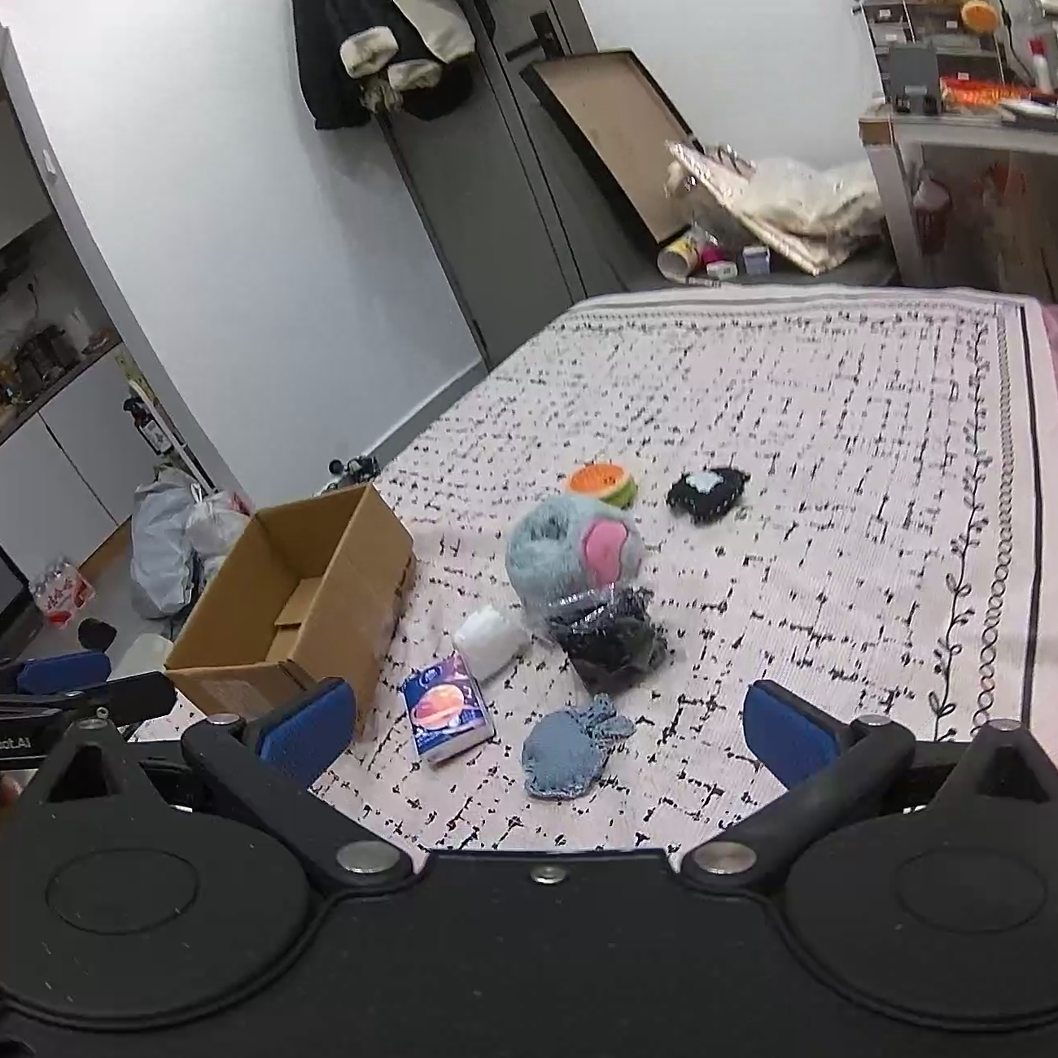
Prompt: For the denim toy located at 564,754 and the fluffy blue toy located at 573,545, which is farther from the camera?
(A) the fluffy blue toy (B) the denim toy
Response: A

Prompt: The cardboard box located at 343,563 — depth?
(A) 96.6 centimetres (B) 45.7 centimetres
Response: B

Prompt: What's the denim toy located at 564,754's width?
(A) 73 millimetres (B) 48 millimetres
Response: A

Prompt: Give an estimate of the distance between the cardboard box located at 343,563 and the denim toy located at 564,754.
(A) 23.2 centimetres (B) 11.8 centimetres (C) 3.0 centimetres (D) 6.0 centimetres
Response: A

